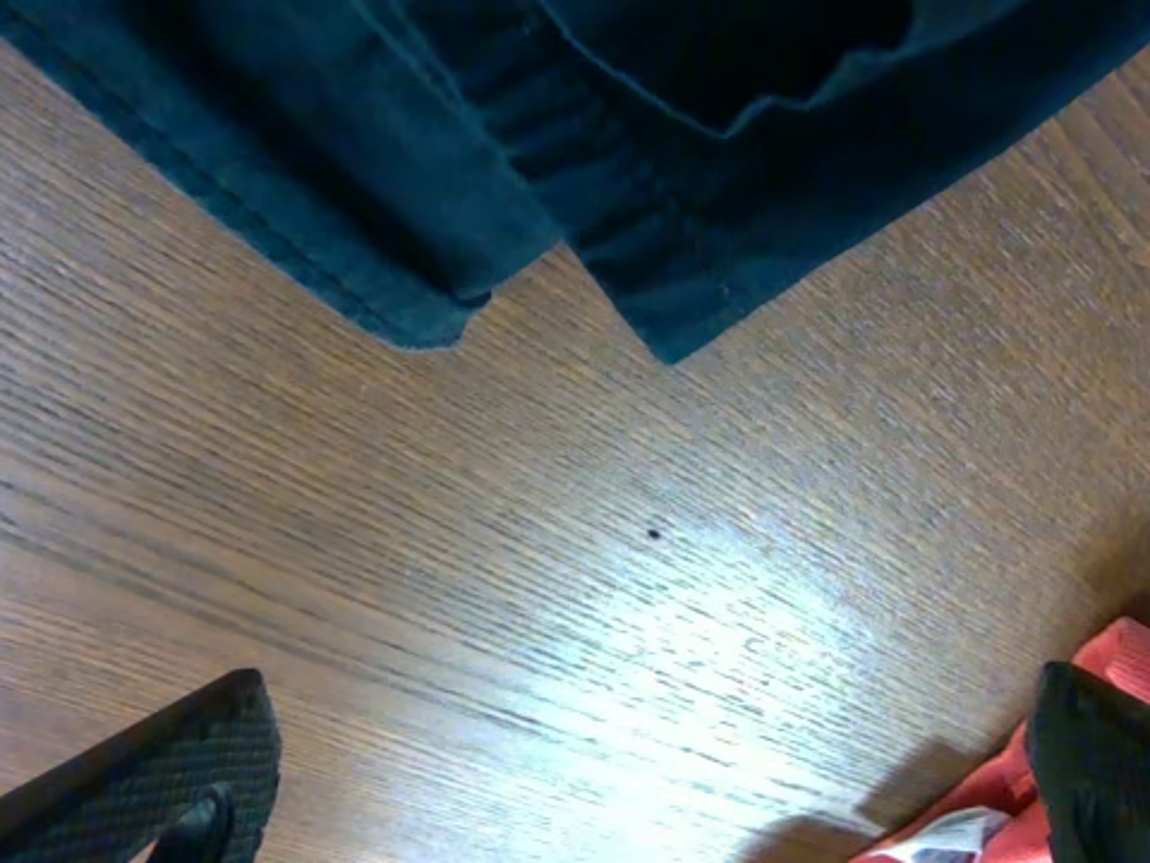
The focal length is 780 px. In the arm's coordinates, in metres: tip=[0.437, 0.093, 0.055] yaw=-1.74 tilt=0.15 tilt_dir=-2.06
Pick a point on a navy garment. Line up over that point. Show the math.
Navy garment: pixel (413, 140)
Spot straight below the gripper: (606, 449)
Error right in the picture: about -0.024 m
Error up in the picture: about 0.062 m
Picture right, in the arm's axes = (cos(yaw), sin(yaw)) = (cos(-1.74), sin(-1.74)) = (-0.168, -0.986)
Picture up, in the arm's axes = (-sin(yaw), cos(yaw)) = (0.986, -0.168)
Move = error right * picture right + error up * picture up = -0.024 * (-0.168, -0.986) + 0.062 * (0.986, -0.168) = (0.065, 0.013) m
Goal = tip + move = (0.437, 0.093) + (0.065, 0.013) = (0.502, 0.106) m
Distance to move = sqrt(0.065^2 + 0.013^2) = 0.066 m
Already lined up (within 0.02 m)? 0.066 >= 0.02, so no
